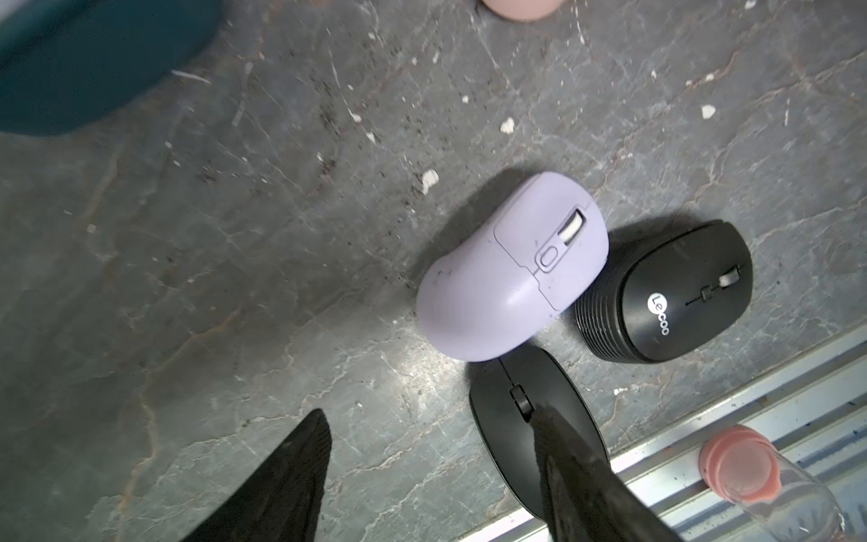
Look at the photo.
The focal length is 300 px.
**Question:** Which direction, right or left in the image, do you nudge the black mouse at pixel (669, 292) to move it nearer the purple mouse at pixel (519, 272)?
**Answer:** Left

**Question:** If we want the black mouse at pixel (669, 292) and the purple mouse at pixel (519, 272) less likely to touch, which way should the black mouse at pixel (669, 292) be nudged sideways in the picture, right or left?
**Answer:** Right

